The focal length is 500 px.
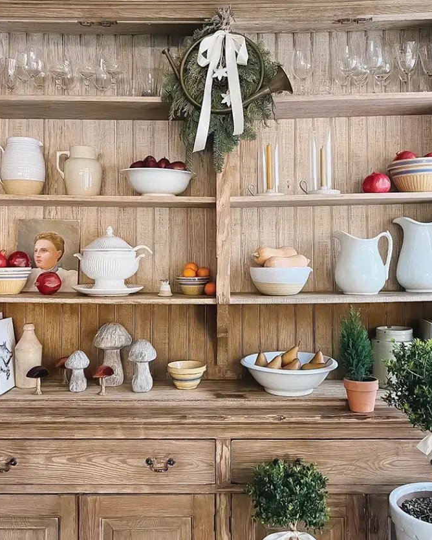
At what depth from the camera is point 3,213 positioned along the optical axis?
216 centimetres

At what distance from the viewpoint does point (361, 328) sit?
194cm

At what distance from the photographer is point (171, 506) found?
173cm

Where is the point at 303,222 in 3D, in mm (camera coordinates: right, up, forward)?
(379, 204, 2155)

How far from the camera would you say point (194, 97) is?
1.88 m

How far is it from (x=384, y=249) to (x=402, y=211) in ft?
0.59

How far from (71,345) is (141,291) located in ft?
1.24

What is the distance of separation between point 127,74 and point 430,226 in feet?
4.63

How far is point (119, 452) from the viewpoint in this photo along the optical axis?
1.73 meters

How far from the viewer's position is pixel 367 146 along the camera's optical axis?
2.13m

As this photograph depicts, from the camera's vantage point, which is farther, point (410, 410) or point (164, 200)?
point (164, 200)

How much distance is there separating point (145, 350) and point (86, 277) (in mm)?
468

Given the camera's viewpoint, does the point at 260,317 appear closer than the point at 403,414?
No

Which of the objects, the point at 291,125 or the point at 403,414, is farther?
the point at 291,125

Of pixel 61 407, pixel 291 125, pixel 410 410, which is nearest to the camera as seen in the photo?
pixel 410 410

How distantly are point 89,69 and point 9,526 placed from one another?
1.69 m

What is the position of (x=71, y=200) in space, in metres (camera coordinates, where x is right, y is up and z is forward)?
(-0.56, 0.27, 1.94)

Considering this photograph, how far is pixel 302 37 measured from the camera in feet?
6.93

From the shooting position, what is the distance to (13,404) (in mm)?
1818

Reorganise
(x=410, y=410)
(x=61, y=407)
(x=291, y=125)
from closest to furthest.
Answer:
(x=410, y=410) < (x=61, y=407) < (x=291, y=125)

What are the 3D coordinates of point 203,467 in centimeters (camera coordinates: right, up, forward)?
(-4, -68, 173)

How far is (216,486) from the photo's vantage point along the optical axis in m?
1.73

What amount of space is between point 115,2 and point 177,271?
3.51ft
